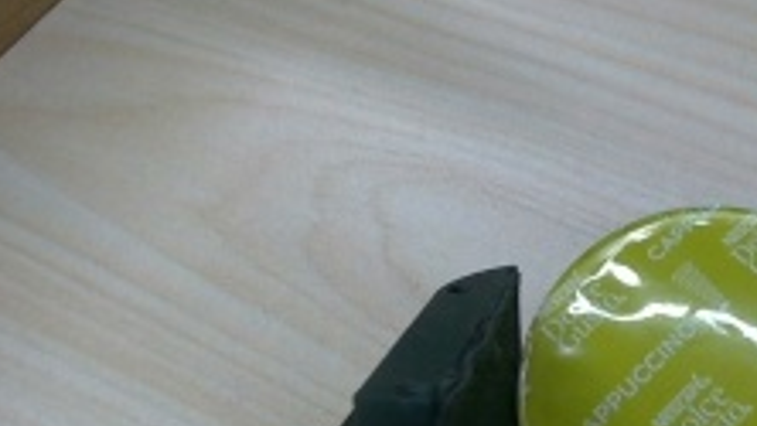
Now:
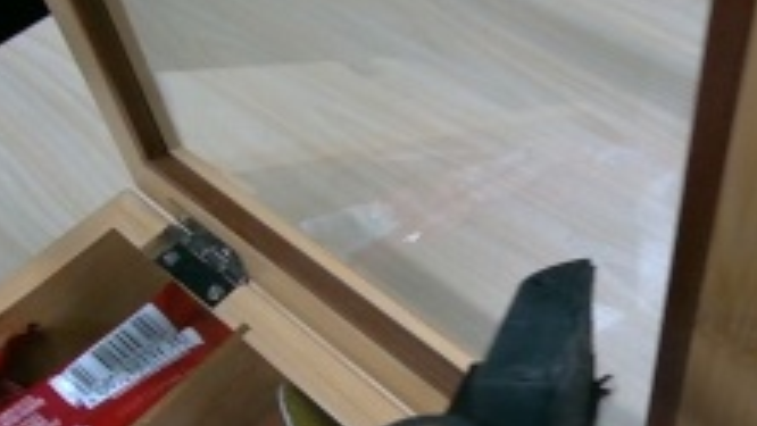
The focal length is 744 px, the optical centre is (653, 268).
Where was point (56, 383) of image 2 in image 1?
out of view
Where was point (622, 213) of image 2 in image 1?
out of view
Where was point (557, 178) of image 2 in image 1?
out of view
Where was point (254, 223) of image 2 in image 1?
out of view
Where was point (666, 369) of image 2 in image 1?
out of view
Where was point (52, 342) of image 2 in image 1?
out of view
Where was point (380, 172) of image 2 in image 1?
out of view
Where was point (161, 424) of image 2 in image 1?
out of view
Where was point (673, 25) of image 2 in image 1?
out of view
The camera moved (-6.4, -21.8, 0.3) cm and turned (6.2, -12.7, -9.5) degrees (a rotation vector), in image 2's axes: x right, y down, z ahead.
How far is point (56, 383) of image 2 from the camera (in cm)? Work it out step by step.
In image 1: out of view, so can't triangulate
Estimated depth ≈ 21.3 cm
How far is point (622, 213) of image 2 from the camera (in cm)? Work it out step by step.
In image 1: out of view, so can't triangulate
Estimated depth ≈ 31.2 cm
